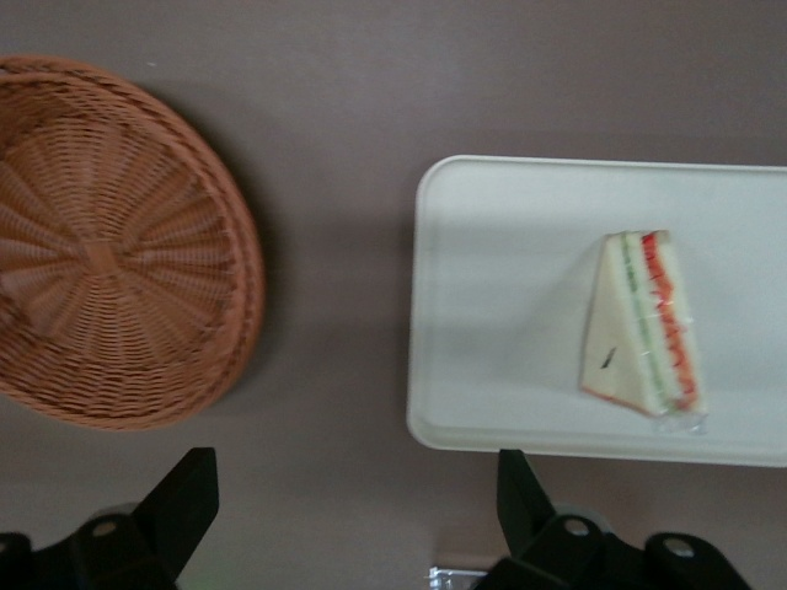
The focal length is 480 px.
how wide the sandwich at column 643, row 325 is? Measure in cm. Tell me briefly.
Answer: Maybe 8.5 centimetres.
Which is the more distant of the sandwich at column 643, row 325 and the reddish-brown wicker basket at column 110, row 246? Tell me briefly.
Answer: the reddish-brown wicker basket
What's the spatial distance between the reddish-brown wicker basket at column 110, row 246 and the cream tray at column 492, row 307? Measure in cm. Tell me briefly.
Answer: That's roughly 32.8 centimetres.
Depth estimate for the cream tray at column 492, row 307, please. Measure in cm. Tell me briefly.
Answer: Approximately 41.0 centimetres.
